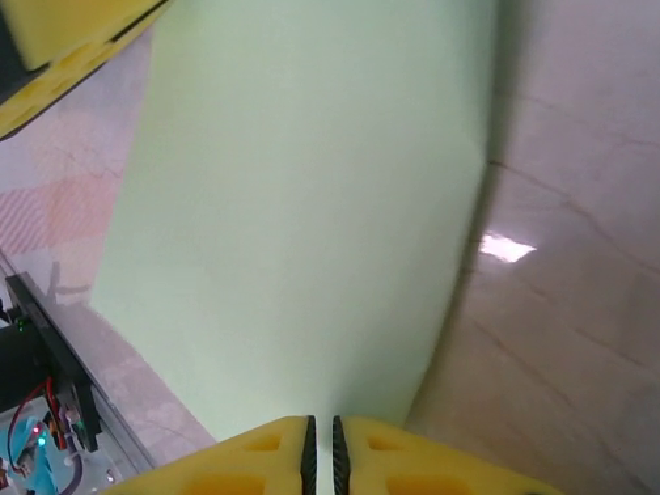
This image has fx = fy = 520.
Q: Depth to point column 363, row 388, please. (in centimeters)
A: about 10.4 centimeters
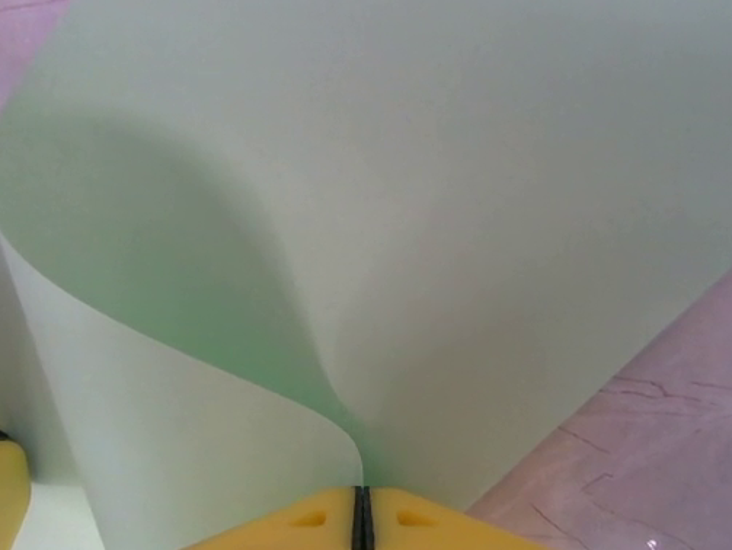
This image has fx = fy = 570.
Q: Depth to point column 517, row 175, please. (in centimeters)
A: about 7.9 centimeters
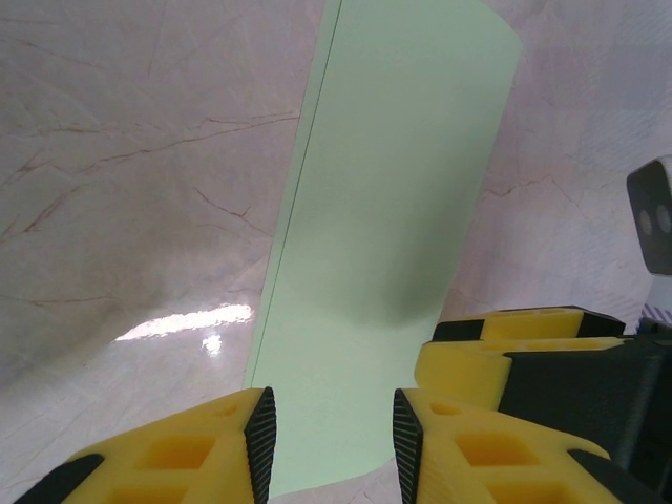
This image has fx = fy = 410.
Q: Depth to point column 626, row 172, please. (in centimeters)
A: about 32.4 centimeters
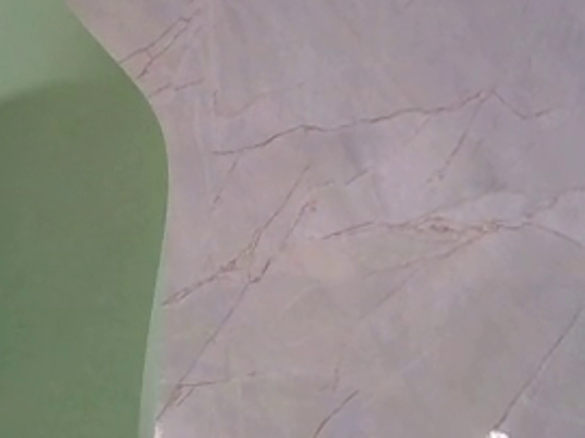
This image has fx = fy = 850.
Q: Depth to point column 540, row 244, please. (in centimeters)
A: about 25.2 centimeters
